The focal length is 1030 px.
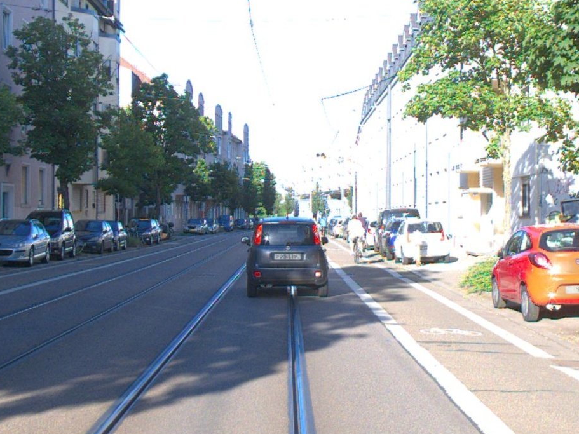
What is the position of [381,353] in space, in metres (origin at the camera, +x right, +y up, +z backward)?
(1.02, -1.45, -11.45)

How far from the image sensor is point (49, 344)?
12259mm

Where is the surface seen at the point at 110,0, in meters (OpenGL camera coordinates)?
(-12.45, 14.40, -71.86)

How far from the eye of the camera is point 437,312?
666 inches

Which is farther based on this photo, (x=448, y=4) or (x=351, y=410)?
(x=448, y=4)

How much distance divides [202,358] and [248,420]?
10.9 feet

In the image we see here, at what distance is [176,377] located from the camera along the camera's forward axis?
31.8 feet

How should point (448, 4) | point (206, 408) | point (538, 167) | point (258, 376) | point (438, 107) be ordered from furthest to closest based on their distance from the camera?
point (538, 167)
point (438, 107)
point (448, 4)
point (258, 376)
point (206, 408)

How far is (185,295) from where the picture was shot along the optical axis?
19499 mm

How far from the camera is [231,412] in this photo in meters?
7.94

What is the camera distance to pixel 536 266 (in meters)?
16.4

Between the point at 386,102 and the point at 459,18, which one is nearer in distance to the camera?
the point at 459,18

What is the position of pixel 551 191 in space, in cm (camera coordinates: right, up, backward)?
(800, 73, -3108)

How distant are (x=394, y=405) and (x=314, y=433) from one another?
4.45ft

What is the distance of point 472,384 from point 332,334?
3976 millimetres

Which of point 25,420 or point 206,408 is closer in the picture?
point 25,420

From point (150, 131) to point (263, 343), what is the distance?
61.7m

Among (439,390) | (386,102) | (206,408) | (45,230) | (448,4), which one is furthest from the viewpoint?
(386,102)

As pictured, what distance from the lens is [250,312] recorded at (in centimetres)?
1617

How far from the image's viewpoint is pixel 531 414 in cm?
821

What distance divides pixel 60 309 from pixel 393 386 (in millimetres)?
8979

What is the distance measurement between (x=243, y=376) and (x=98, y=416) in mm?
2135

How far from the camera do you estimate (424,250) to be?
3451cm
